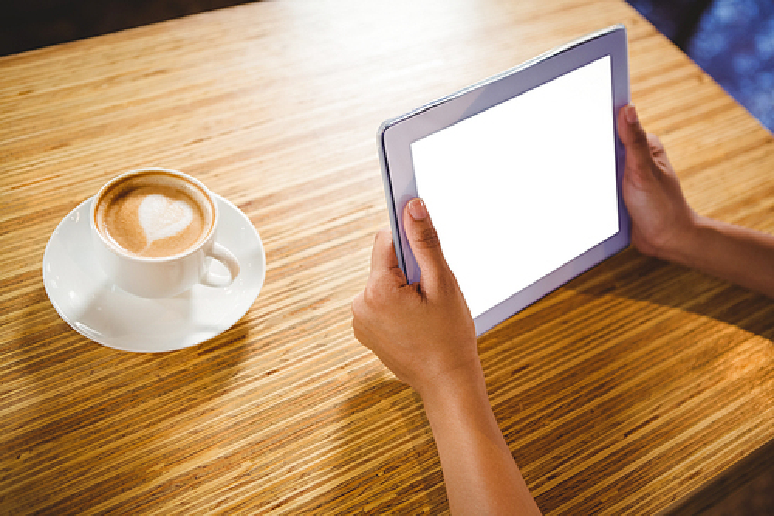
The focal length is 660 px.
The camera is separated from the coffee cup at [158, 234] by four hundred eighty-four millimetres.
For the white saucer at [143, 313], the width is one hundred sixty millimetres.
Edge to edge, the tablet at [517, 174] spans two hundred thirty-three millimetres.
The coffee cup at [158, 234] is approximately ninety-six millimetres in width.
